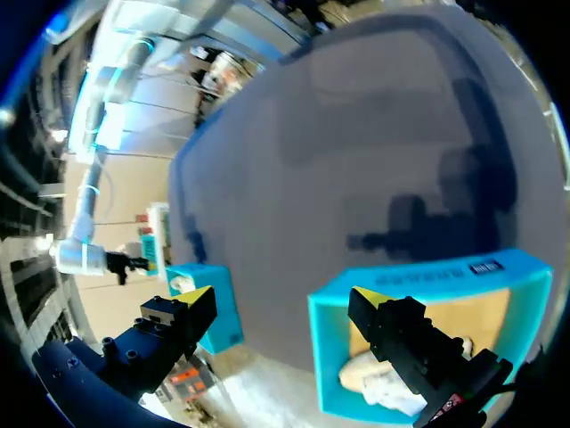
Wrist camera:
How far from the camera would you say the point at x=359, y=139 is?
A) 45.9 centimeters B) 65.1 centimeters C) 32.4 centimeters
C) 32.4 centimeters
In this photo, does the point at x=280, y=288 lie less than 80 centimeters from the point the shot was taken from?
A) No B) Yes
B) Yes
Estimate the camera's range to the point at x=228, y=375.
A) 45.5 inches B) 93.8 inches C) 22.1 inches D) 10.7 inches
B) 93.8 inches
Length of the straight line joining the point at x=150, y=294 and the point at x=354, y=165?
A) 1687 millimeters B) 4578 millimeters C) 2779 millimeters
C) 2779 millimeters
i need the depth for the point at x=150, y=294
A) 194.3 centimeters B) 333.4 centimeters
A) 194.3 centimeters
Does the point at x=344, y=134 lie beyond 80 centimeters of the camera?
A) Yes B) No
B) No
